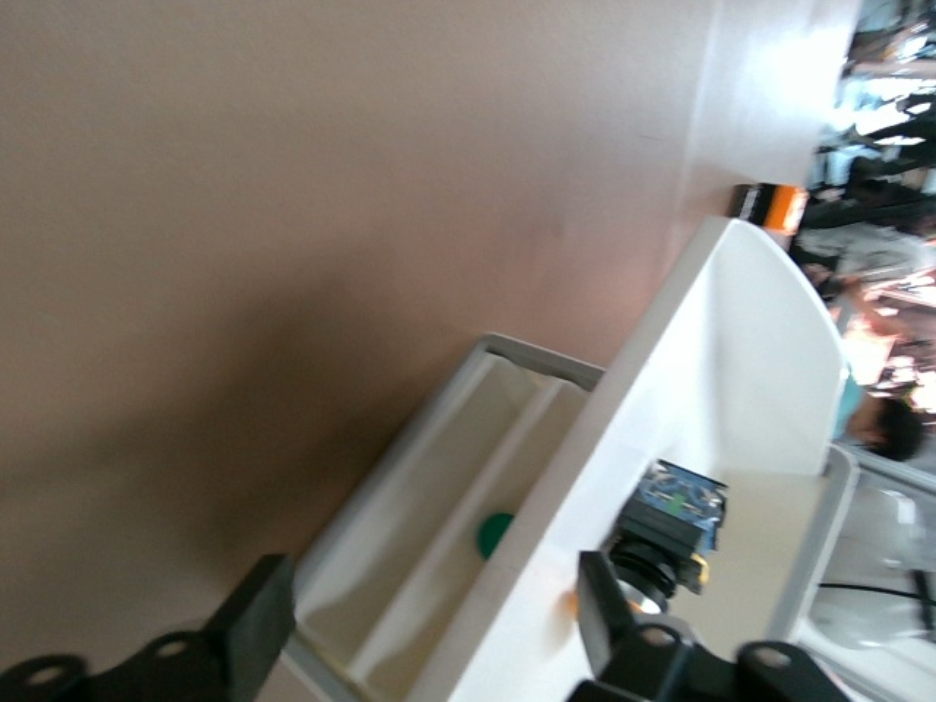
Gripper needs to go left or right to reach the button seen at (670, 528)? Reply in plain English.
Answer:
right
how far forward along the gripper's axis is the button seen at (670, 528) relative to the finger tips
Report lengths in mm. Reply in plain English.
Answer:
77 millimetres ahead.
